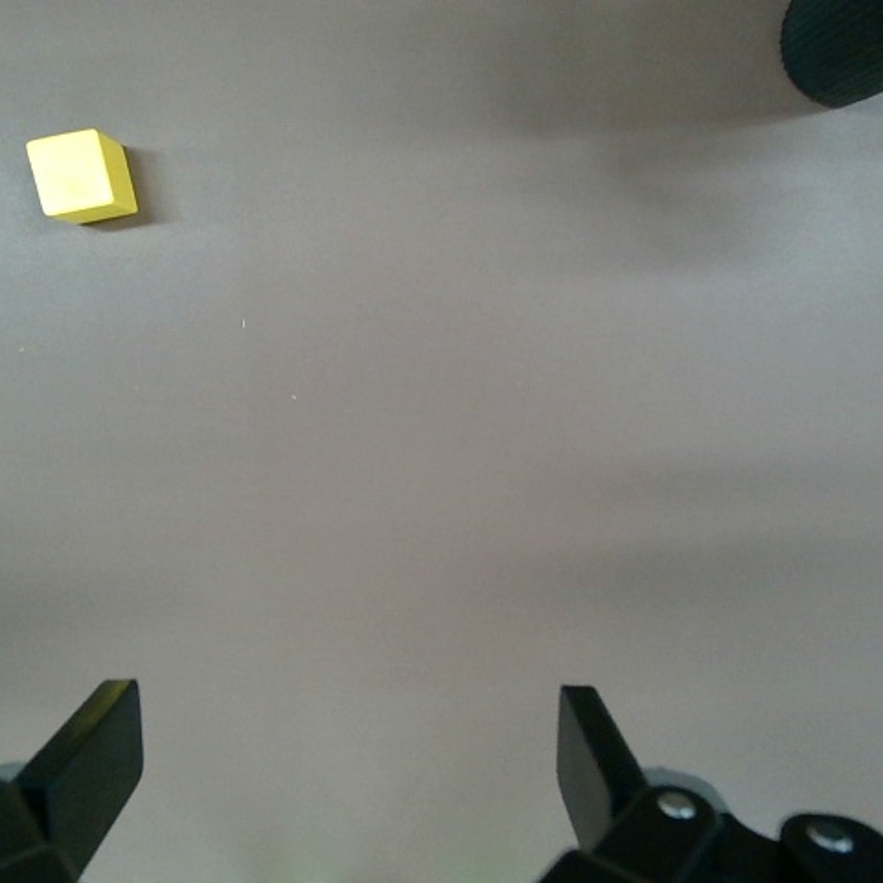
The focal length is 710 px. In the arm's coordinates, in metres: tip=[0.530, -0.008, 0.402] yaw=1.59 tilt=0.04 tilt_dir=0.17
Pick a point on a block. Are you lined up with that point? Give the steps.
Block: at (78, 166)
Where the gripper would land: (382, 440)
Offset right in the image ≈ -0.199 m
Offset up in the image ≈ 0.197 m
Image right, in the arm's axes = (cos(yaw), sin(yaw)) = (cos(1.59), sin(1.59)) = (-0.019, 1.000)
Image up, in the arm's axes = (-sin(yaw), cos(yaw)) = (-1.000, -0.019)
Move = offset right × image right + offset up × image up = -0.199 × (-0.019, 1.000) + 0.197 × (-1.000, -0.019) = (-0.193, -0.203) m
Target = tip + move = (0.530, -0.008) + (-0.193, -0.203) = (0.337, -0.211) m
Distance to move = √((-0.193)² + (-0.203)²) = 0.280 m
Lined up (within 0.02 m)? 0.280 ≥ 0.02, so no
